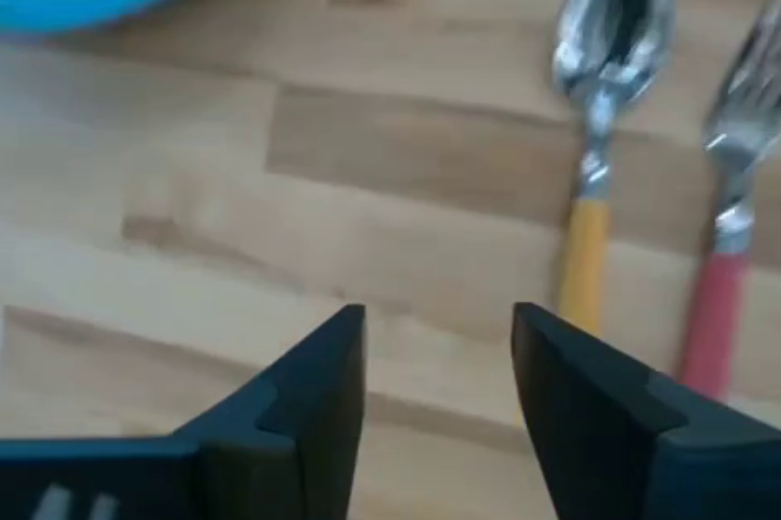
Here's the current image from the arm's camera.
Operator: From the wrist camera's view, on which side of the gripper, left or right, could another object sit while sharing the red-handled fork at x=728, y=198's side?
Robot: right
Operator: Would nudging the red-handled fork at x=728, y=198 a little to the right in the camera's view make the gap between the red-handled fork at x=728, y=198 and the gripper smaller or larger?
Robot: larger
Operator: Suppose you stand behind the camera facing the same way. Which shoulder, right or left, is the yellow-handled spoon at x=595, y=132 closer to?
Robot: right
